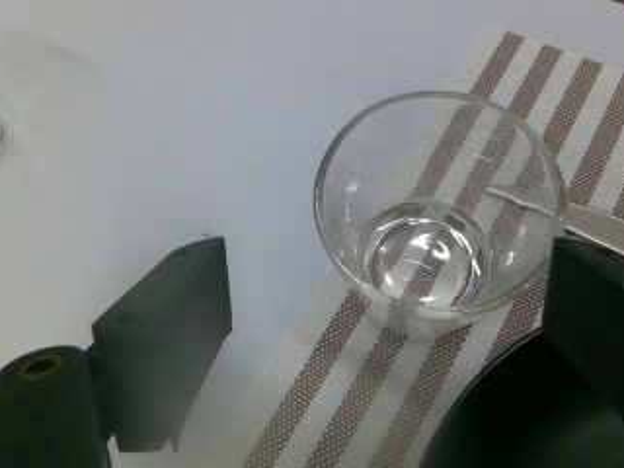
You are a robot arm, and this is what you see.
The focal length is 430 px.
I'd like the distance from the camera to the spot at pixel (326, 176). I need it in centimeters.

About 13.1cm.

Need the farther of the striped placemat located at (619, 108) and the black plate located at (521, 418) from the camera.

The striped placemat is further away.

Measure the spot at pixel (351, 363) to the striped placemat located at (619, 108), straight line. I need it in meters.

~0.192m

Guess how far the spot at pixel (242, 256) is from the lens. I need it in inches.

It's 8.7in away.

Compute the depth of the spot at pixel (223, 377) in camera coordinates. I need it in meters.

0.201m or so.

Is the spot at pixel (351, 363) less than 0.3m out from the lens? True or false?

True

